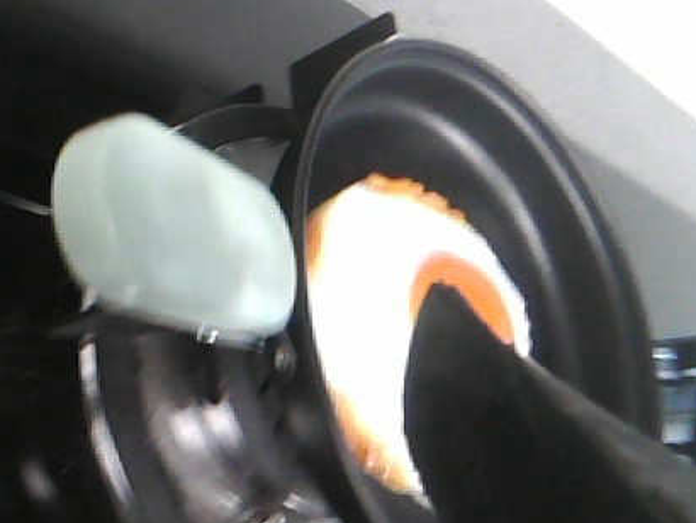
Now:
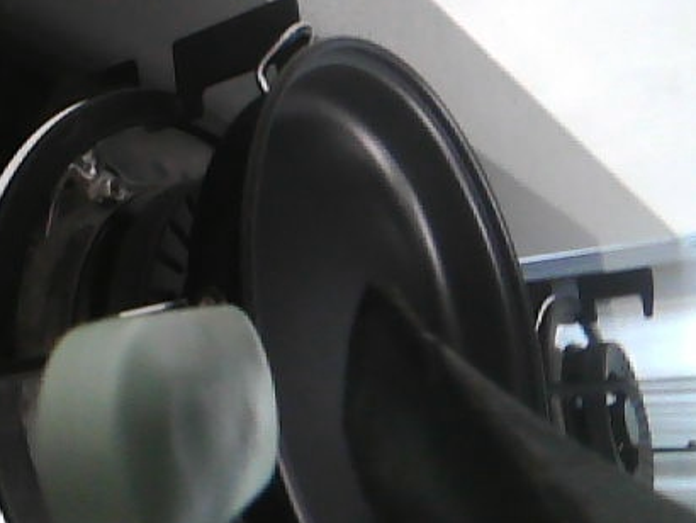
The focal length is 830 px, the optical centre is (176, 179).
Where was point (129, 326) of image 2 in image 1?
moved
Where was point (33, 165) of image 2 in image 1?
hidden
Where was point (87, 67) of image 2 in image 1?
[212, 88]
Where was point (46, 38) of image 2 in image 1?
[176, 63]
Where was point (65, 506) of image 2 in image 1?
moved
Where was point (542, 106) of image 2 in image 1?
out of view
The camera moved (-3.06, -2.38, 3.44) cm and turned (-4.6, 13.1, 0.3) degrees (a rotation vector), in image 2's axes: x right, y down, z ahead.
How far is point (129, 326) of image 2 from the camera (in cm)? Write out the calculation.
In image 1: it moved, so can't triangulate
Estimated depth ~ 11.1 cm
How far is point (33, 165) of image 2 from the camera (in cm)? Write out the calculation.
In image 1: hidden, so can't triangulate
Estimated depth ~ 24.1 cm
